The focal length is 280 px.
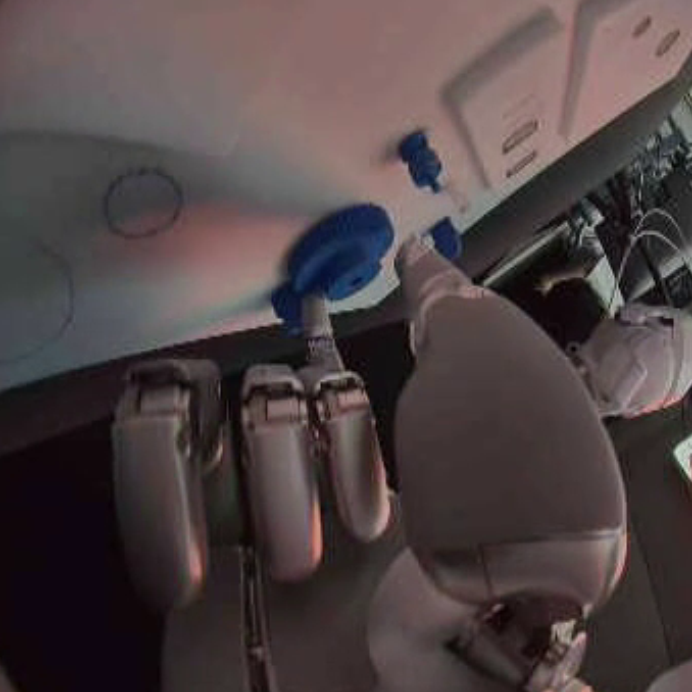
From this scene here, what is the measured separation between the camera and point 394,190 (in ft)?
0.433

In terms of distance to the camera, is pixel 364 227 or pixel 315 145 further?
pixel 364 227

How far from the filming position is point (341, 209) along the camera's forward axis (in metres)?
0.125

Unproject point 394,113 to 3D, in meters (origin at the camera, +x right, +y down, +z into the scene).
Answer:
(0.015, -0.068, 0.085)

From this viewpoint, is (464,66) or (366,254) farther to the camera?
(366,254)

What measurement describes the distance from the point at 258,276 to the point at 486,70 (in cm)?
12.7

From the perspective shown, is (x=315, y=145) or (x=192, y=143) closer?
(x=192, y=143)

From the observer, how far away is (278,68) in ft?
0.180

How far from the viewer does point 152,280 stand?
9.5 centimetres

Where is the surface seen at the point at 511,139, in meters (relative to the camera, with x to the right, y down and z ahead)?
(0.085, -0.090, 0.114)

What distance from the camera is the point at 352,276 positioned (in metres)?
0.141

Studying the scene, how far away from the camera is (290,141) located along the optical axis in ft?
0.259

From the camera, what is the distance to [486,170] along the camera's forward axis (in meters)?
0.135

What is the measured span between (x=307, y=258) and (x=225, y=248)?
3.8 cm

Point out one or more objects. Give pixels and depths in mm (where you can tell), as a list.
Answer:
- gear (335, 250): 130 mm
- board (221, 33)

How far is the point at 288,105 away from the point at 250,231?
4.8cm

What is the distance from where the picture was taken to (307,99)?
6.7 cm

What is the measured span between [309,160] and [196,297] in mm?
74
